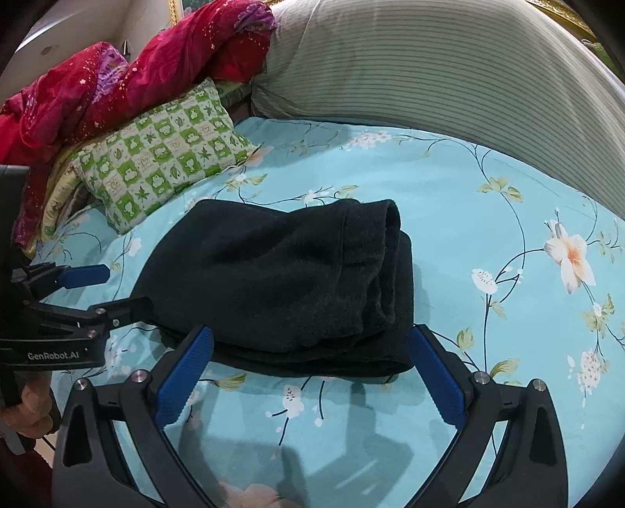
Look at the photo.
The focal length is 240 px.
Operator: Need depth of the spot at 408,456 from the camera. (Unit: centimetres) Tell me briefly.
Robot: Relative to the camera, the spot at 408,456 sits at a depth of 11.0cm.
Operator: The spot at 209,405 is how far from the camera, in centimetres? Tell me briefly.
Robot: The camera is separated from the spot at 209,405 by 14.7cm.
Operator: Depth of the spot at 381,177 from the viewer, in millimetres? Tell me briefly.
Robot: In this image, the depth of the spot at 381,177 is roughly 301mm.
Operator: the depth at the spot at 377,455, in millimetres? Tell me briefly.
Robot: The camera is separated from the spot at 377,455 by 115mm.
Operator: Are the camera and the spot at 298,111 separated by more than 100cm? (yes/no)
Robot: No.
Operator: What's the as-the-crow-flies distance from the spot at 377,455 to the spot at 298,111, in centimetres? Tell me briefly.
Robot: A straight line from the spot at 377,455 to the spot at 298,111 would be 58.5cm long.
